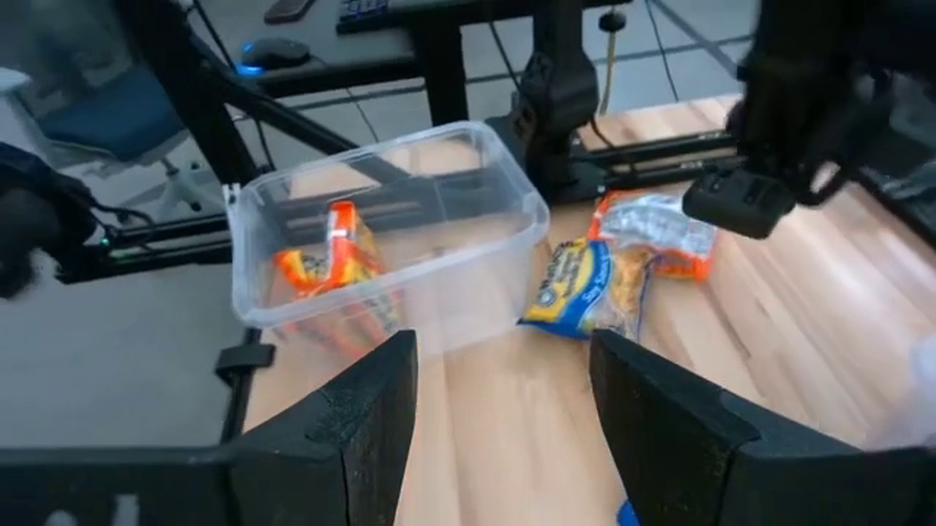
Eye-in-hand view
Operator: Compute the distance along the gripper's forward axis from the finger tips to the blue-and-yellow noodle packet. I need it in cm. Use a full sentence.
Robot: Measured along the approach axis, the fingertips are short of the blue-and-yellow noodle packet by 31.7 cm.
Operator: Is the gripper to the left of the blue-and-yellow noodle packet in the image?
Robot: yes
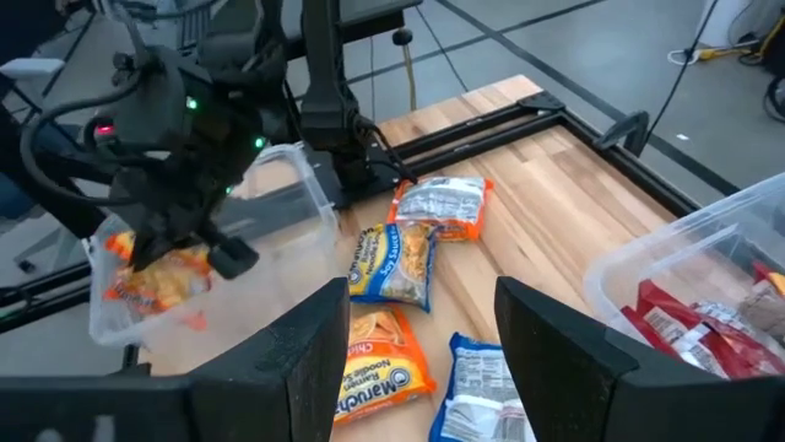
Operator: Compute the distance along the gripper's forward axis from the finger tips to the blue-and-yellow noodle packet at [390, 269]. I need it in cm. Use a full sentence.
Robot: Measured along the approach axis, the fingertips are short of the blue-and-yellow noodle packet at [390, 269] by 33.5 cm.
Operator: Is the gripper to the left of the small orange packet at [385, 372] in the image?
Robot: no
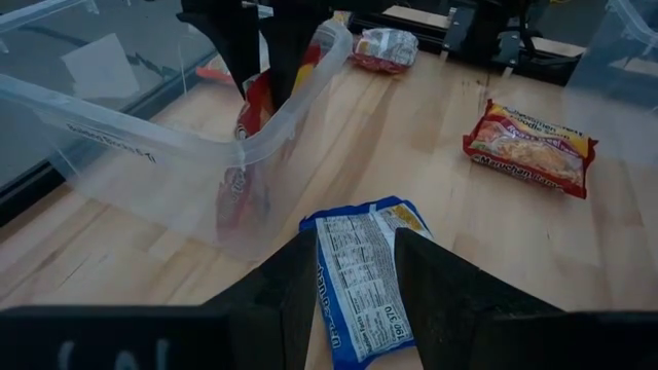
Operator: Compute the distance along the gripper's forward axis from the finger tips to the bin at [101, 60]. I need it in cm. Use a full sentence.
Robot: Measured along the approach axis, the fingertips are short of the bin at [101, 60] by 25.2 cm.
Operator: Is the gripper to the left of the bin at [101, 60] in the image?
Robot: no
